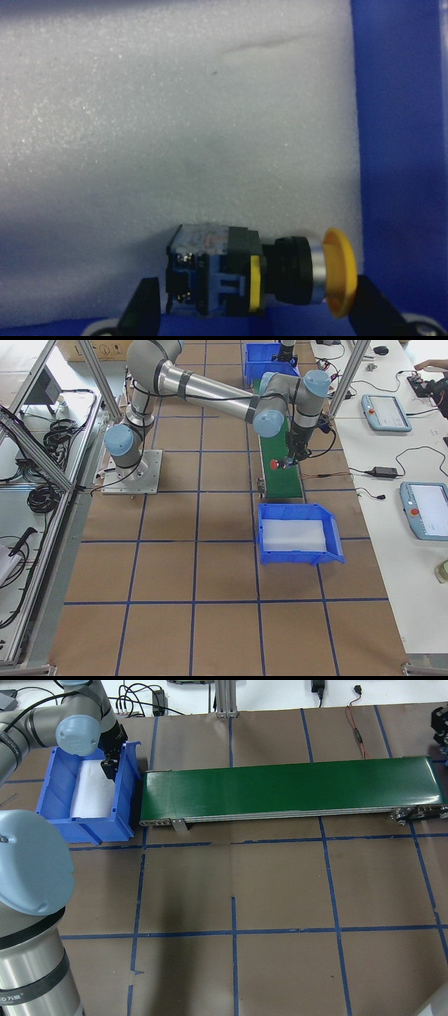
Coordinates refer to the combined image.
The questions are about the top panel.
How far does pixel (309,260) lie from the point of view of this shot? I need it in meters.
0.137 m
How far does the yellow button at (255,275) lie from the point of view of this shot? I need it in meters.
0.127 m
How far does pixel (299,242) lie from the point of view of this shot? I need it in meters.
0.144 m
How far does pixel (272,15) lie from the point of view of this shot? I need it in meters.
0.156 m
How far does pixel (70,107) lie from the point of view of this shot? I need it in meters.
0.159 m
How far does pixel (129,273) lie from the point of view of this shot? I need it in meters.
0.168 m
